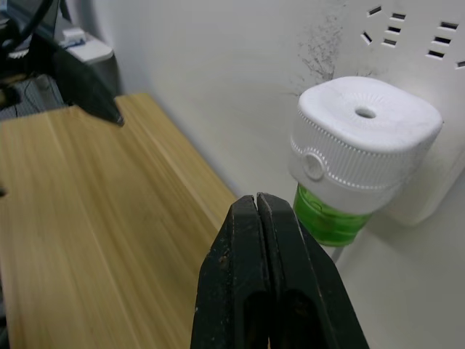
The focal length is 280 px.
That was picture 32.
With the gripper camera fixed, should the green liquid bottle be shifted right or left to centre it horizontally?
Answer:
left
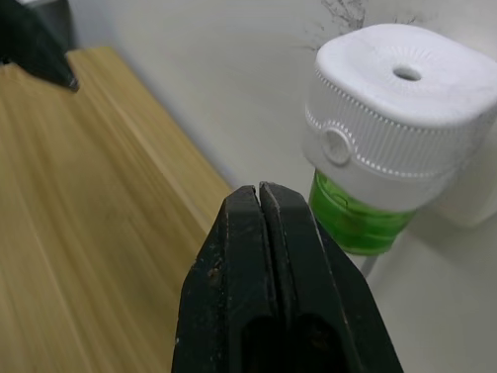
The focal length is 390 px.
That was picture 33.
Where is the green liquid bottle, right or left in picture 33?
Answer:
right
